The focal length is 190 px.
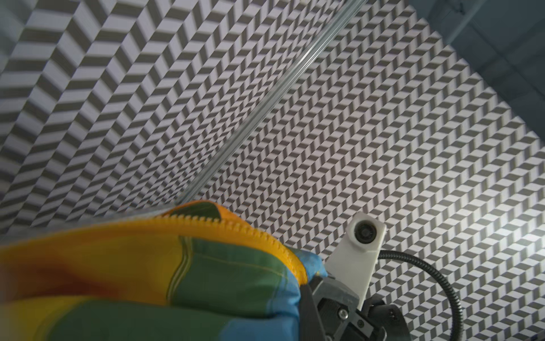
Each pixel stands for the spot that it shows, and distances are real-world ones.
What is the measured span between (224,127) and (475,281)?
2.758 feet

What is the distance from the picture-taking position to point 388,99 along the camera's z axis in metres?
0.55

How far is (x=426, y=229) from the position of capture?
561mm

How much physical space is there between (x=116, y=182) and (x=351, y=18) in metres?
0.74

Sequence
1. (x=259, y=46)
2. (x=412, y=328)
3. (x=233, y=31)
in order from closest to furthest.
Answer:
1. (x=233, y=31)
2. (x=259, y=46)
3. (x=412, y=328)

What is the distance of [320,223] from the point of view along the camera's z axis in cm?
62.9

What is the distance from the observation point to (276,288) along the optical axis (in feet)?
0.26

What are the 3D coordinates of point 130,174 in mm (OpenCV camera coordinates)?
(-381, -25, 449)

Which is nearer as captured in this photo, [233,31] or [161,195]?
[233,31]

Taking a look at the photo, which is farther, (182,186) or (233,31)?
(182,186)

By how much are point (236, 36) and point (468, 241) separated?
75.6 cm

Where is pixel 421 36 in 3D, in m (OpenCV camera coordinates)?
(0.350, -0.384, 0.522)

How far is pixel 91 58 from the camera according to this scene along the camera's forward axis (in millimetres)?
252

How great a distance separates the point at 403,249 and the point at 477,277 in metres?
0.21

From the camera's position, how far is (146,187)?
1.710 feet

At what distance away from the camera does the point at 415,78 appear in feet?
1.75

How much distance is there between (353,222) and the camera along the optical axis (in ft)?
0.72
